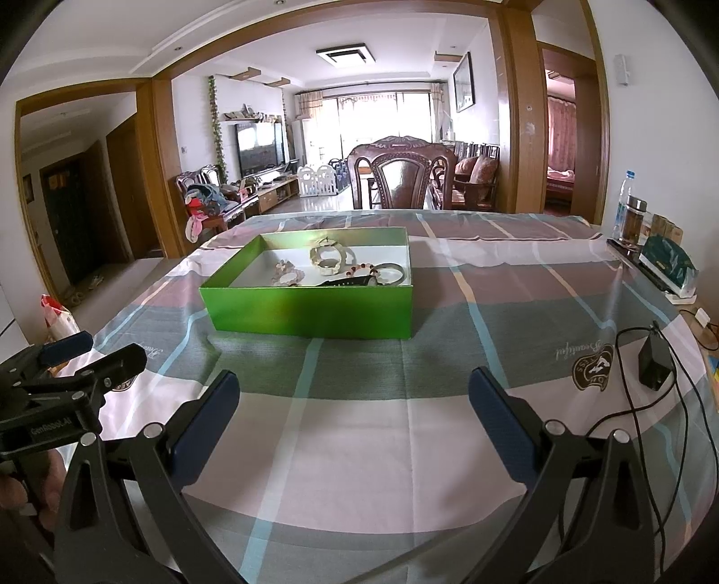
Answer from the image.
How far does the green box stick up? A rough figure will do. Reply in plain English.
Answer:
Its top is 67mm up.
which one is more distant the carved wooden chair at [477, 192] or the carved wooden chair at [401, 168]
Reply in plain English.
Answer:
The carved wooden chair at [477, 192], I'd say.
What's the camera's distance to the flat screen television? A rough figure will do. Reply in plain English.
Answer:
Estimated at 4309mm.
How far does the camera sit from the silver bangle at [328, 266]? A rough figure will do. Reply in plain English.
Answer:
It's roughly 482mm from the lens.
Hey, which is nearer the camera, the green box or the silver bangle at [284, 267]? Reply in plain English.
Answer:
Closer: the green box
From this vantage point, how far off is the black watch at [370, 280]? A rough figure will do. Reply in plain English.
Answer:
The black watch at [370, 280] sits about 408mm away.
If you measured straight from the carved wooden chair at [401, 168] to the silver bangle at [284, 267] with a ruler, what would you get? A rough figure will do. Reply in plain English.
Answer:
Straight line: 776mm.
